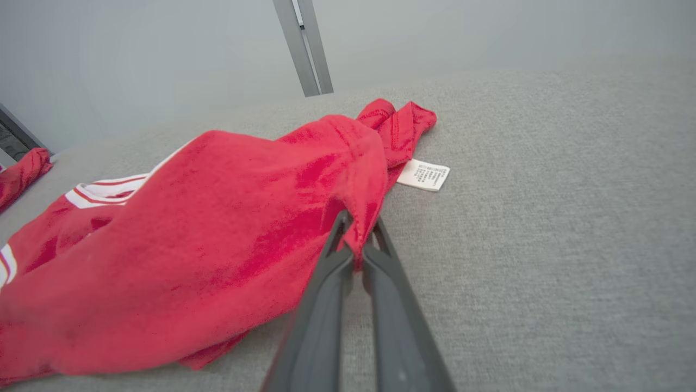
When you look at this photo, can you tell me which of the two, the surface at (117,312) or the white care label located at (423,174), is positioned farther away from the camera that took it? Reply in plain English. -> Of the surface at (117,312) and the white care label located at (423,174), the one sitting further away is the white care label located at (423,174).
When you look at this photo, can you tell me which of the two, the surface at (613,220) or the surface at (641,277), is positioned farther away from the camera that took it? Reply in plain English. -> Of the surface at (613,220) and the surface at (641,277), the one sitting further away is the surface at (613,220).
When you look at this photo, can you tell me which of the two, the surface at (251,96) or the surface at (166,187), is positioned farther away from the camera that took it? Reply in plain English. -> Of the surface at (251,96) and the surface at (166,187), the one sitting further away is the surface at (251,96).
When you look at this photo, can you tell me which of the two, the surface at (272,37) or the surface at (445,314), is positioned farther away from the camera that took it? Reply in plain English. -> Of the surface at (272,37) and the surface at (445,314), the one sitting further away is the surface at (272,37).
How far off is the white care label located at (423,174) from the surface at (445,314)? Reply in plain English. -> The surface at (445,314) and the white care label located at (423,174) sit about 99 mm from each other.
